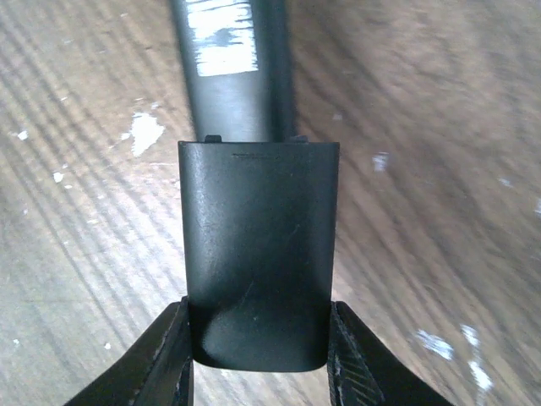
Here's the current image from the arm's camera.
Next: point column 407, row 264 or point column 13, row 379, which is closer to the camera? Answer: point column 407, row 264
Need the closer of point column 268, row 124 and point column 393, row 100 to the camera. Answer: point column 268, row 124
Give me the depth of point column 435, row 156. (Unit: inches) Just the number. Answer: 5.1
Between point column 393, row 100 and point column 435, row 156, what's the distance, in inches? Just the number. Answer: 1.1
So which is further, point column 262, row 56 or point column 269, row 151? Answer: point column 262, row 56
How far from point column 262, row 56 is point column 13, row 379, in inches? Just the number. Answer: 9.0
